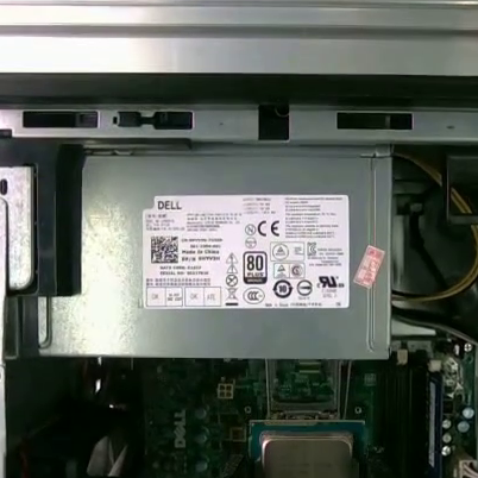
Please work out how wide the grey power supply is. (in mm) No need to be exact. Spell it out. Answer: Seventy-eight millimetres.
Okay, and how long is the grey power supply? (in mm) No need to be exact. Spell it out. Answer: One hundred sixteen millimetres.
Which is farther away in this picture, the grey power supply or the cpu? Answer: The grey power supply.
